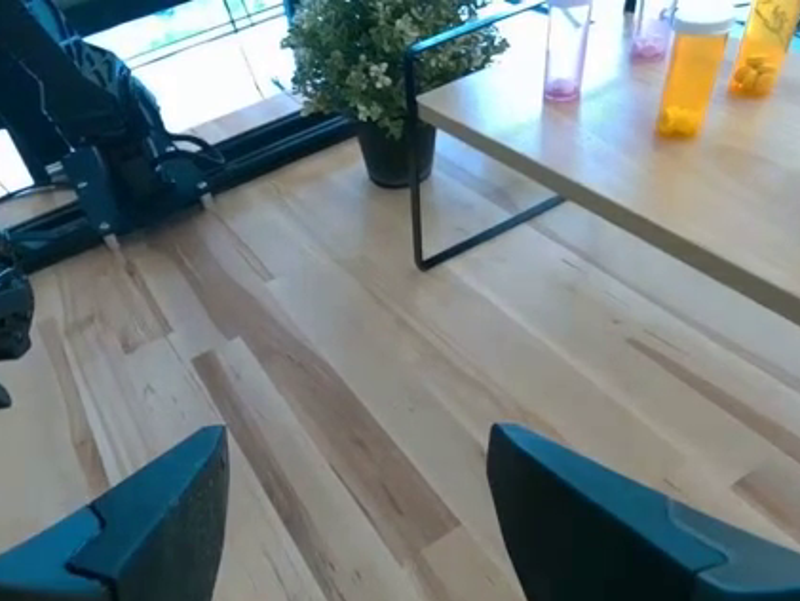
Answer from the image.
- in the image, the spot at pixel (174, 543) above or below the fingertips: below
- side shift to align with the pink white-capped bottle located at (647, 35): right 0.207 metres
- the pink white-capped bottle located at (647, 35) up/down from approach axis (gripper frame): up 0.104 metres
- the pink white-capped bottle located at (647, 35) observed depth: 0.398 metres
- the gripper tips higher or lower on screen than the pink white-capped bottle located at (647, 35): lower
